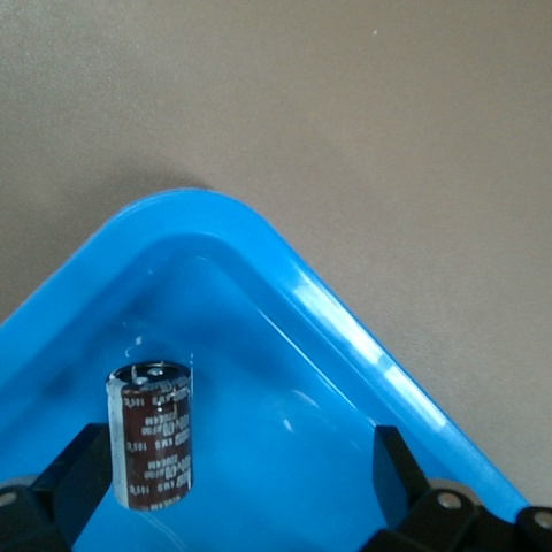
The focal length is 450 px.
### What lateral and vertical jog brings the TCP onto the line toward the dark cylindrical capacitor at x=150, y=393 (millimetres)? Roughly is fine.
Left: 30 mm, then up: 25 mm

### How far from the camera would you say the dark cylindrical capacitor is (millimetres)? Roughly is fine.
150 mm

